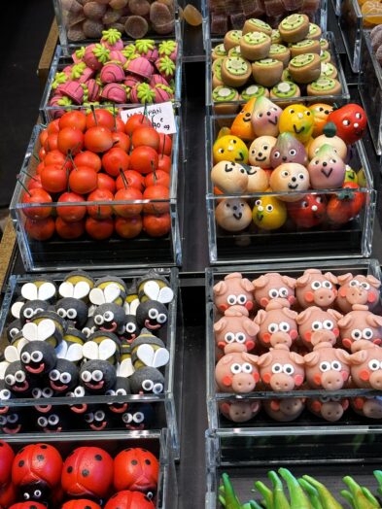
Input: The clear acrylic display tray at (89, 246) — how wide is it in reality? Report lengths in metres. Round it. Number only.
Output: 0.15
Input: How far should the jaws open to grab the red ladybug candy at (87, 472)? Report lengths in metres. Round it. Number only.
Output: 0.04
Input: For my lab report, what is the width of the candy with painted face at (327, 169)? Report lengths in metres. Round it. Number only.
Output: 0.03
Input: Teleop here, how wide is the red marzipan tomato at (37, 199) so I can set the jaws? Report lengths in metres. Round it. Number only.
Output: 0.03
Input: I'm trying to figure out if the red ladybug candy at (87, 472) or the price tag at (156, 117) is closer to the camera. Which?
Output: red ladybug candy
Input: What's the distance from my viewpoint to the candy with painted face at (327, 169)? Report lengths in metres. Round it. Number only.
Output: 0.90
